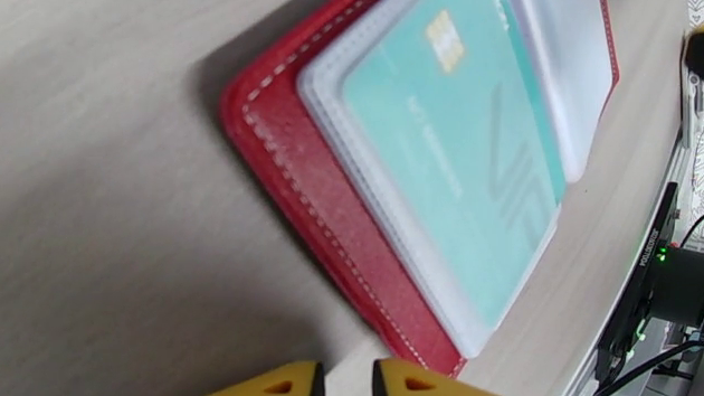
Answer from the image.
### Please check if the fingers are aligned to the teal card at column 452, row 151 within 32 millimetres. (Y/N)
N.

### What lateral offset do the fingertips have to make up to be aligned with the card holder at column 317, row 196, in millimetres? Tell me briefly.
5 millimetres to the left.

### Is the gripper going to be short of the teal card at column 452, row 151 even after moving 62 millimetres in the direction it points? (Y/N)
N.

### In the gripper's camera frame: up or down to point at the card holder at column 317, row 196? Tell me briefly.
It's up.

